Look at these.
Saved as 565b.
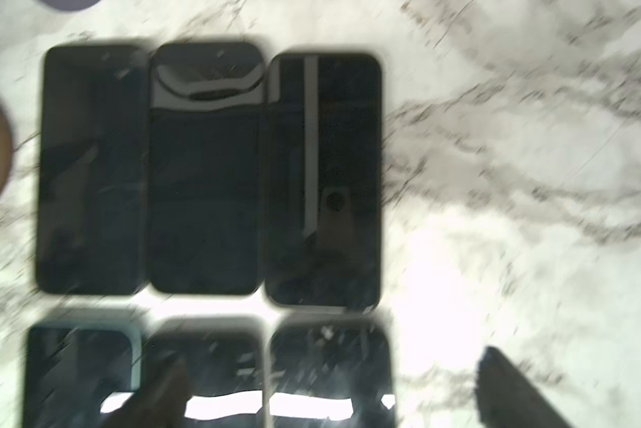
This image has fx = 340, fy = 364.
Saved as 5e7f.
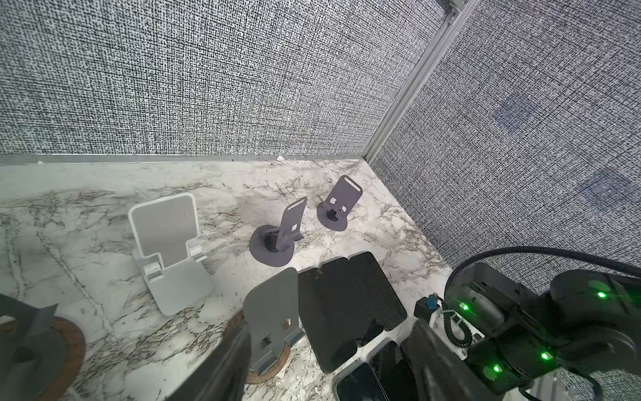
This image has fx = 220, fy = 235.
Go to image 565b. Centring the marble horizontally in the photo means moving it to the left.
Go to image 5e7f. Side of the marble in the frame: left.
